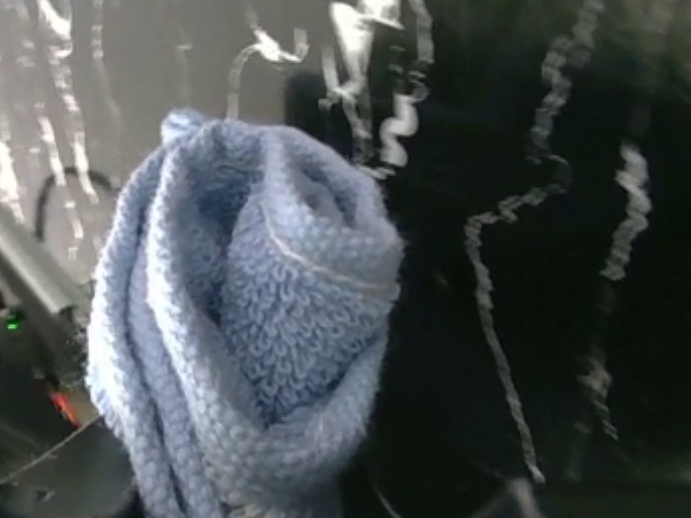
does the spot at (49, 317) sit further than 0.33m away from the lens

Yes.

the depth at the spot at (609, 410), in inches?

That's 4.7in.

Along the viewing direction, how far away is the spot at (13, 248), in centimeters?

Approximately 45.1cm.

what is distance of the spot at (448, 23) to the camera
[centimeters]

About 11.5cm from the camera.

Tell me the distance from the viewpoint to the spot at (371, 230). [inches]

Depth: 3.8in.

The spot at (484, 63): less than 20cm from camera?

Yes.

